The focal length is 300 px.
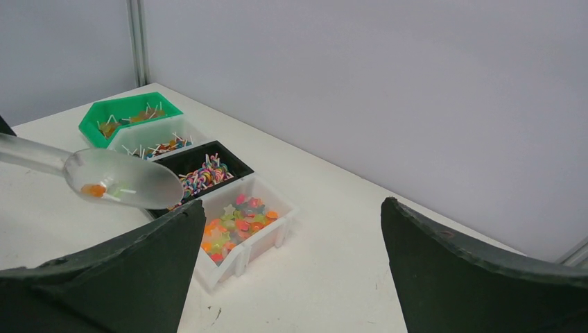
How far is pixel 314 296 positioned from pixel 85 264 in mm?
446

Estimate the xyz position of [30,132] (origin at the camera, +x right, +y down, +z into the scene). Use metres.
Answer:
(-0.572, -0.080, 0.643)

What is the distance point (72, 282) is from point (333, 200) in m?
0.62

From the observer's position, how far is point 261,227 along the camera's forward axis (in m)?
0.52

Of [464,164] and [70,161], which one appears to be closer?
[70,161]

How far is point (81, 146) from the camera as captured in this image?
638 millimetres

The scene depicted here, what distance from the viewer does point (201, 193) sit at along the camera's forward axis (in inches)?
19.36

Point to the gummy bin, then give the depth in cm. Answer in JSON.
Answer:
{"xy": [240, 262], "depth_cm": 44.3}

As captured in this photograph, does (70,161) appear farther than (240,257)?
No

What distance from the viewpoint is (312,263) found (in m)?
0.52

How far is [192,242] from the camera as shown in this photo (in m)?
0.13

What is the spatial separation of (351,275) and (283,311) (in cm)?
13.8

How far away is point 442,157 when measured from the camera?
630mm

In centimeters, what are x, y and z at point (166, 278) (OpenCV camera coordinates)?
(-4.5, 3.8, 10.4)

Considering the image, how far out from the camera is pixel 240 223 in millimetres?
530

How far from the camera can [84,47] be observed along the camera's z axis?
0.76 m

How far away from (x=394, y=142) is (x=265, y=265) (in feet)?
1.26

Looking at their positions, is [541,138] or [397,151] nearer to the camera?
[541,138]
